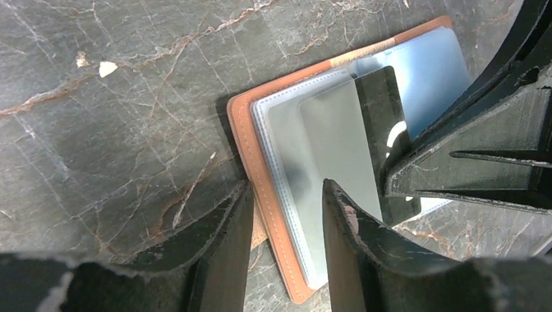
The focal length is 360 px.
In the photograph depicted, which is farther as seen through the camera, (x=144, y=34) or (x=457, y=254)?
(x=457, y=254)

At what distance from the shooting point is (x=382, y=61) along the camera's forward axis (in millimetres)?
180

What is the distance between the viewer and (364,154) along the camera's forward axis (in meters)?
0.174

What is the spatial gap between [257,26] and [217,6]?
0.019m

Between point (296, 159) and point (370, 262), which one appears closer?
point (370, 262)

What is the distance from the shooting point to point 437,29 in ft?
0.666

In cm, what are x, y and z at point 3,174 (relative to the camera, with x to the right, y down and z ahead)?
(-8.2, 0.5, 11.0)

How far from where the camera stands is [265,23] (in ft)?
0.496

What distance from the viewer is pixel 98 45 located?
0.119m

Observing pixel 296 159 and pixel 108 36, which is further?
pixel 296 159

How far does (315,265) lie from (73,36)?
13.6 cm

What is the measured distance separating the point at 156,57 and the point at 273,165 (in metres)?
0.063

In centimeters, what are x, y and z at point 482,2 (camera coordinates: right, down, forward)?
(14.5, -10.8, 23.9)

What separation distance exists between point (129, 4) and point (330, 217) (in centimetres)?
9.9

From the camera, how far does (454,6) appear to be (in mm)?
222

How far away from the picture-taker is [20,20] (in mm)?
108

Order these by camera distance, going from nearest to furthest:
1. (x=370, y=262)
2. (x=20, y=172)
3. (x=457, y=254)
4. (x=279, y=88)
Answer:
1. (x=370, y=262)
2. (x=20, y=172)
3. (x=279, y=88)
4. (x=457, y=254)

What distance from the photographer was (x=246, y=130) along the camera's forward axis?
0.148 m

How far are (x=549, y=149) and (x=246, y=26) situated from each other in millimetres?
151

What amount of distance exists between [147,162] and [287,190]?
0.059 meters

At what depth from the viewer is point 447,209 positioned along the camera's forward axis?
9.41 inches

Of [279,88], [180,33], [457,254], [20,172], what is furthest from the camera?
[457,254]

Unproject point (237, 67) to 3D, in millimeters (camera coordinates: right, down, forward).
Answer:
(-16, -37, 146)
